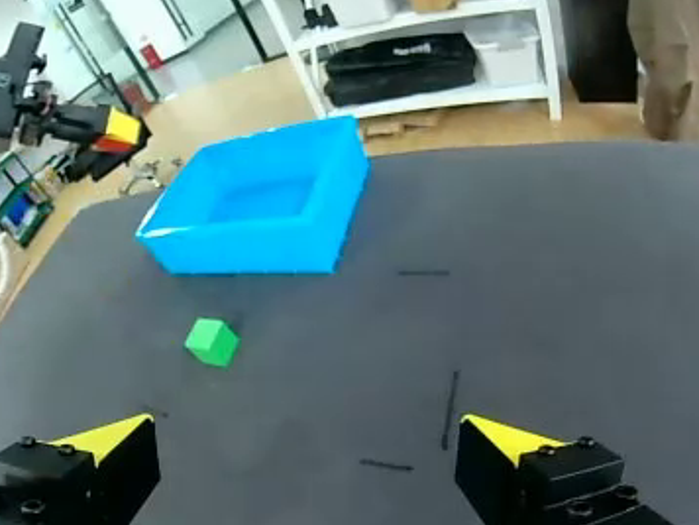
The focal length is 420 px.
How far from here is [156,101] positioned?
12.293 feet

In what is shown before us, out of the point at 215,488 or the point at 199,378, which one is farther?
the point at 199,378

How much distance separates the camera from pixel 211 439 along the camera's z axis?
304 millimetres

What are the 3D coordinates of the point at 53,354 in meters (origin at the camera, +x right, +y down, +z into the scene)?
(-0.400, 0.123, 0.452)

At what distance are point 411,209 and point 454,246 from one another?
7.2cm

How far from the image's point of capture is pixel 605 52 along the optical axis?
136.9 cm

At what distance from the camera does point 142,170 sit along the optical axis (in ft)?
7.940

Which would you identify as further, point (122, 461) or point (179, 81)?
point (179, 81)

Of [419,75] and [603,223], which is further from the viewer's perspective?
[419,75]

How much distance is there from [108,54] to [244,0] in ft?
5.366

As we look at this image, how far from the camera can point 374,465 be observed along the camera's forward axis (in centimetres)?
25.2

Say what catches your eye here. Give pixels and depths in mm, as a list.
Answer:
- green cube (211, 341): 337 mm

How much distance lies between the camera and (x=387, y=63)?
174.4 cm

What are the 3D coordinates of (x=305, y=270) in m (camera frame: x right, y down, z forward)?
(-0.042, 0.007, 0.391)

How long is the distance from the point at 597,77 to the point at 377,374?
184.6 cm

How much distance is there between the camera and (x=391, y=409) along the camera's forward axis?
276mm

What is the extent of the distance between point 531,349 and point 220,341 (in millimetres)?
252

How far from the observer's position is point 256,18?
314.7 cm
